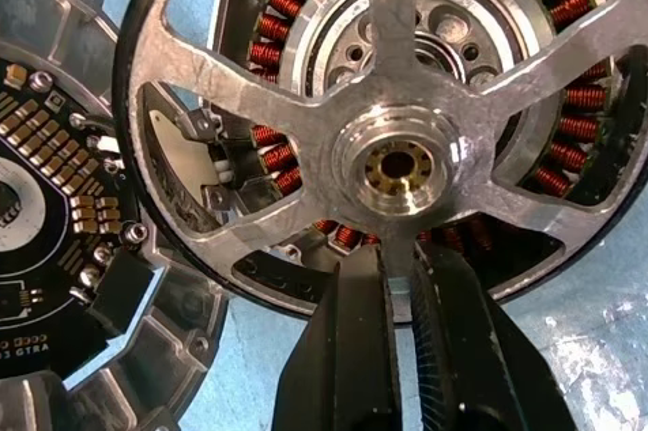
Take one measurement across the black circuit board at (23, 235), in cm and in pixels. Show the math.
Real span: about 5.3 cm
Edges: (23, 65), (23, 373)
Span in pixels = 373 - 65 = 308 px
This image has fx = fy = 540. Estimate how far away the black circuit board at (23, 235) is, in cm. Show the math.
Depth = focal length * real span / span in pixels = 540 * 5.3 / 308 = 9.3 cm
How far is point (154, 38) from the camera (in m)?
0.08
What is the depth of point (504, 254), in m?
0.11
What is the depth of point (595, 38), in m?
0.08
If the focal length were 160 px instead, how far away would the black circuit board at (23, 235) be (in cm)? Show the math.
Depth = focal length * real span / span in pixels = 160 * 5.3 / 308 = 2.8 cm
